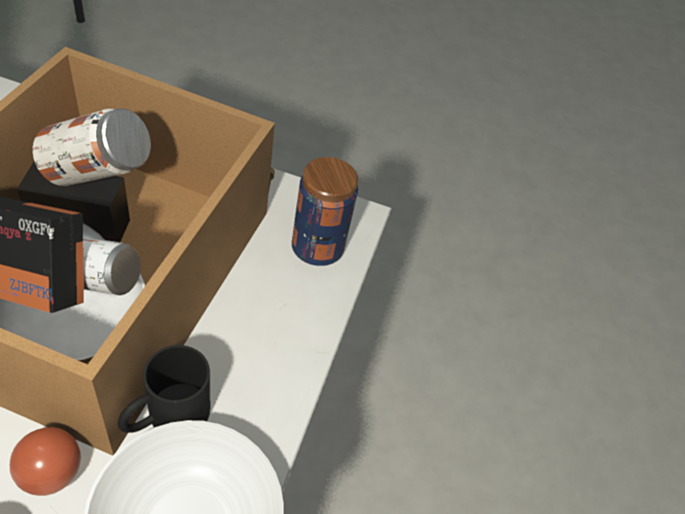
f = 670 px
The range from the camera to the ball near (44,461) is 65 cm.
The range from the camera to the jar near (92,146) is 75 cm.
The range from the camera to pixel (635,121) is 248 cm.
The range from the camera to the mug near (172,383) is 78 cm.
The range from the camera to pixel (342,167) is 86 cm.
The range from the camera to pixel (118,335) is 63 cm.
Of the two, pixel (211,169) and pixel (35,310), the farther is pixel (211,169).
The estimated depth of pixel (226,179) from the camera is 78 cm.
